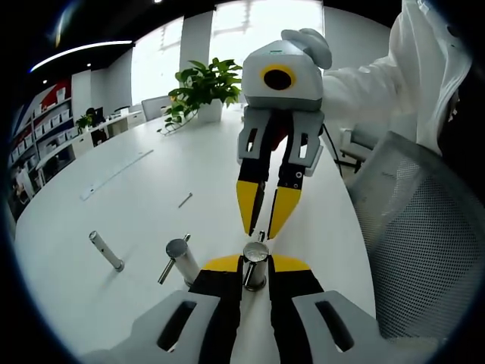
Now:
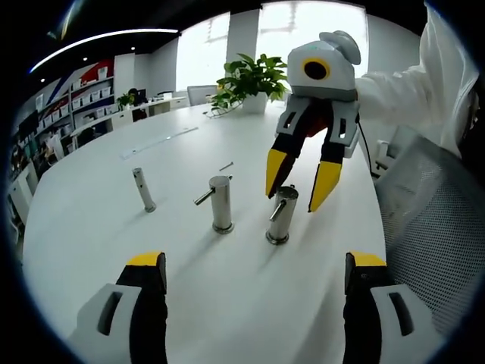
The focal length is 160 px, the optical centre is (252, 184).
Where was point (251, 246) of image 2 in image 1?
hidden
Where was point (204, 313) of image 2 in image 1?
out of view
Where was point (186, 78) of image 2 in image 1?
[141, 90]
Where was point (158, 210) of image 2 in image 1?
[127, 268]
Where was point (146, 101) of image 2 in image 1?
[104, 120]
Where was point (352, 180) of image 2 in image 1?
[323, 189]
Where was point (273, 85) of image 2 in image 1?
[228, 89]
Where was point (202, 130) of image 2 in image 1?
[159, 151]
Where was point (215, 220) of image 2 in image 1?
[185, 277]
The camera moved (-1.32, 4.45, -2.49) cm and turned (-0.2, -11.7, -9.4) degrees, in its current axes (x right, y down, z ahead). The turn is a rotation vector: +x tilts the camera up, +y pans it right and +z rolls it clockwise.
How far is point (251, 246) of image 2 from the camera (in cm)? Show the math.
Match in image 1: hidden, so can't triangulate
Depth: about 16.3 cm
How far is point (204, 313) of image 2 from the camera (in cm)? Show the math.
Match in image 1: out of view, so can't triangulate
Depth: about 9.8 cm
